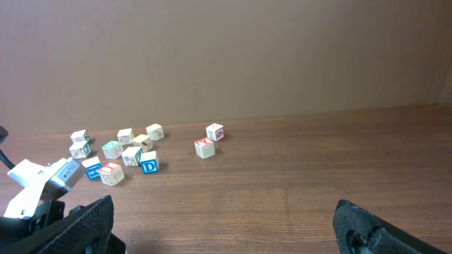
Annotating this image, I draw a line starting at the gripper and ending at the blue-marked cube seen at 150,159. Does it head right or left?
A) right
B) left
B

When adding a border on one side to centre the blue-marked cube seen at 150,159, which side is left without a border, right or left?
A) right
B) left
A

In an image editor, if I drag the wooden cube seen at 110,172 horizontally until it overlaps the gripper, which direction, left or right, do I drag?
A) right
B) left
A

